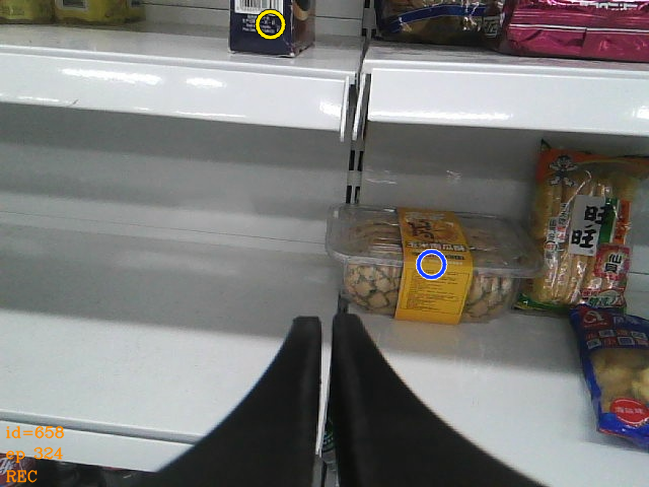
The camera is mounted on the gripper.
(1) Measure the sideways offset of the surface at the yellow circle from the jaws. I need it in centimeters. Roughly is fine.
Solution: About 3cm left, I think.
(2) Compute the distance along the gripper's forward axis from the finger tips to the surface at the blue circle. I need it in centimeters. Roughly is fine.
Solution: Looks like 37cm.
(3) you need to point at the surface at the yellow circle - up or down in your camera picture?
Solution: Should be up.
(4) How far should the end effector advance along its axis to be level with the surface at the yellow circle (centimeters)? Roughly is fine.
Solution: Around 24cm forward.
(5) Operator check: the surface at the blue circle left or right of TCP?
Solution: Looks like right.
